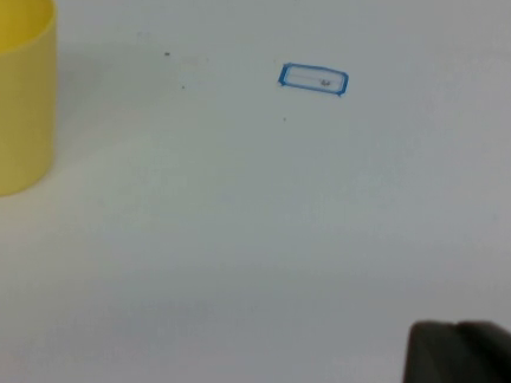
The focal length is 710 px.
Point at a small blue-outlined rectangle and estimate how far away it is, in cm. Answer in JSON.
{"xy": [318, 78], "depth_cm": 41.5}
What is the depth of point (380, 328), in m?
0.287
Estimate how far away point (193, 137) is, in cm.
37.3
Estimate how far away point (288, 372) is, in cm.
27.1
